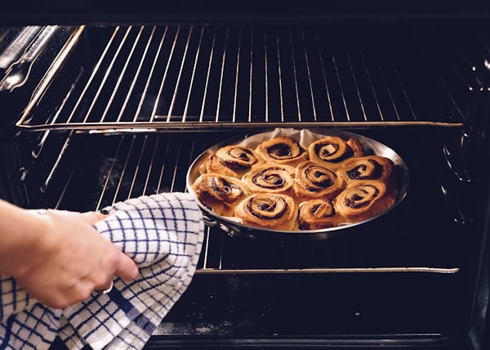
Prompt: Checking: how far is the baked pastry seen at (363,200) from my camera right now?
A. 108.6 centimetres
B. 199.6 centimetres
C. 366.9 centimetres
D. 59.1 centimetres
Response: A.

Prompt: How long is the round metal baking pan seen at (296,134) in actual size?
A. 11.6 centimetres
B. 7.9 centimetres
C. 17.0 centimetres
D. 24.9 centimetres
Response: D.

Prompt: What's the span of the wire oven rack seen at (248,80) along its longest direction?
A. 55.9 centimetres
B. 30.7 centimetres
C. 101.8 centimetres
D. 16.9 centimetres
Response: A.

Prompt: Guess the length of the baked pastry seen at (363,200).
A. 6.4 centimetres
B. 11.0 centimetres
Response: A.

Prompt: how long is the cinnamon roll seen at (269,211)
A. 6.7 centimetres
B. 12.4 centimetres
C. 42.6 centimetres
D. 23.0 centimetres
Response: A.

